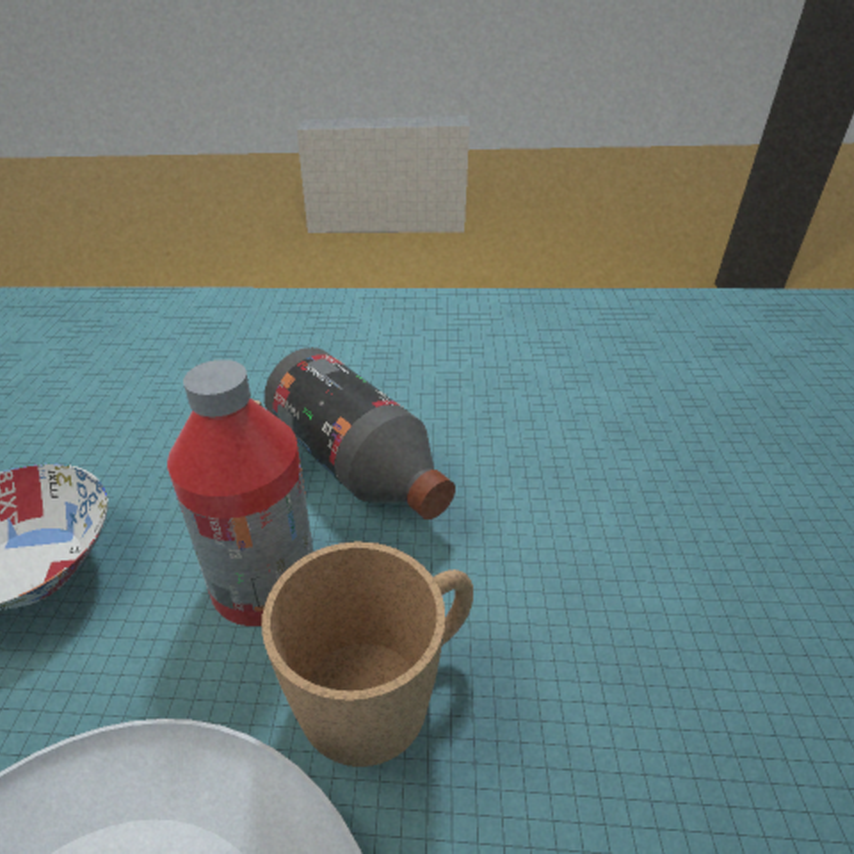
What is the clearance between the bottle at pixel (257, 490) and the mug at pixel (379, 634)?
Approximately 0.027 meters.
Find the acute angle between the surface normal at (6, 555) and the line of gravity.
Approximately 0°.
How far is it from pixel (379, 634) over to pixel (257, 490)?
Approximately 0.112 meters.
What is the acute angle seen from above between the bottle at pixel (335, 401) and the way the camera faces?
Approximately 41°.
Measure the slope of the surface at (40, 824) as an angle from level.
Approximately 23°.
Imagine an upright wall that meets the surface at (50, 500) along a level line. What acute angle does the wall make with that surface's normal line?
Approximately 51°.
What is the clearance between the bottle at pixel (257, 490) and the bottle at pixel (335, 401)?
Approximately 0.041 meters.
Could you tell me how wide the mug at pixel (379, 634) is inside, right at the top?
Approximately 0.076 meters.
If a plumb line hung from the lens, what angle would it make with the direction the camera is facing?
Approximately 52°.
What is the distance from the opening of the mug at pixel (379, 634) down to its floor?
Approximately 0.074 meters.
